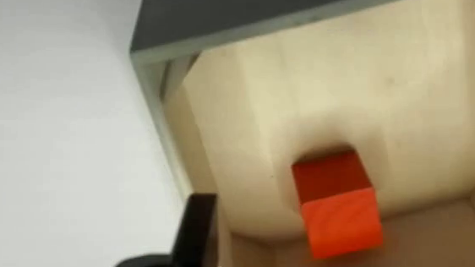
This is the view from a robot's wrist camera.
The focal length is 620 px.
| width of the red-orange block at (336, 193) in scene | 1.2 inches |
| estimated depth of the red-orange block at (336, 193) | 9.7 inches |
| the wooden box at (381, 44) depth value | 9.6 inches |
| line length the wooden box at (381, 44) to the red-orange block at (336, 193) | 2.4 inches |
